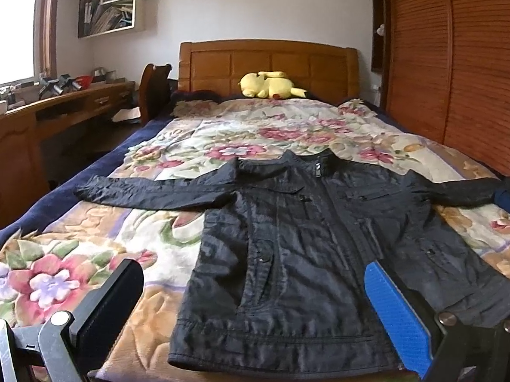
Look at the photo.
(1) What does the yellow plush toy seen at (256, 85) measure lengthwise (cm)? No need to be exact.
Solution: 38
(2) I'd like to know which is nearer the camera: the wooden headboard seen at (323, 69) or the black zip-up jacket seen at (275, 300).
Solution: black zip-up jacket
